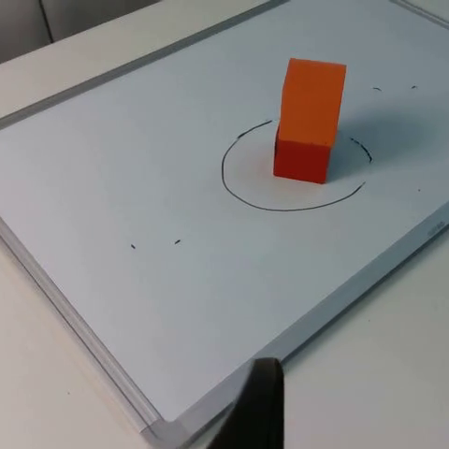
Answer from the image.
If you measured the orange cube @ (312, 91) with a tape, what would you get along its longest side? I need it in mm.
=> 107 millimeters
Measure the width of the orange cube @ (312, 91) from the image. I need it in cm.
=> 4.8 centimeters
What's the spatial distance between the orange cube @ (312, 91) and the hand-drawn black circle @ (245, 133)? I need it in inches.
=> 4.8 inches
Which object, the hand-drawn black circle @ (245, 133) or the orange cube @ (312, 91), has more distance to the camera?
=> the hand-drawn black circle
